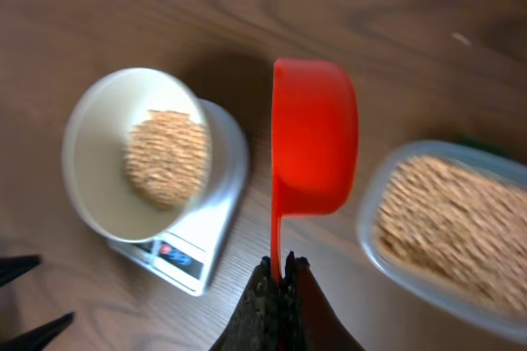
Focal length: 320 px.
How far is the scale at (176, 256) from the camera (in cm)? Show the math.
Real size ≈ 20.8 cm
Opposite edges: (152, 272), (242, 133)
Size in pixels = sqrt((242 - 152)^2 + (272 - 133)^2) = 166 px
Depth = focal length * real size / size in pixels = 320 * 20.8 / 166 = 40.1 cm
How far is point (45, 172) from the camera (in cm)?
47.8
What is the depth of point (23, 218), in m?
0.490
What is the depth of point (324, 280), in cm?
34.4
